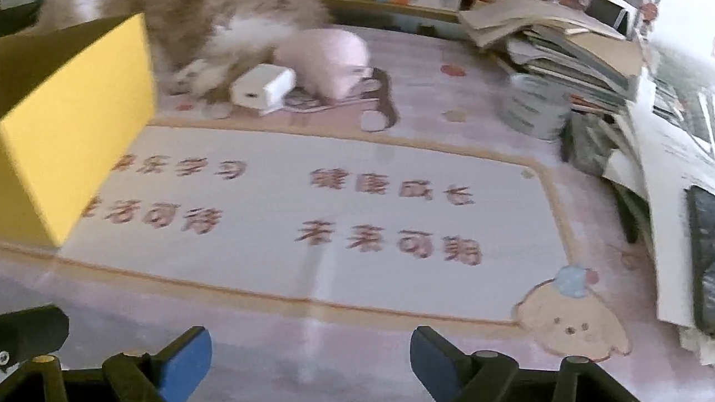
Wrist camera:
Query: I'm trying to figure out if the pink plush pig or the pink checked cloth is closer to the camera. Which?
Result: the pink checked cloth
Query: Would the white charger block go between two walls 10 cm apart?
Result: yes
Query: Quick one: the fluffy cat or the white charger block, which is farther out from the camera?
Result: the fluffy cat
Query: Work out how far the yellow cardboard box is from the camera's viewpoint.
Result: 22.7 cm
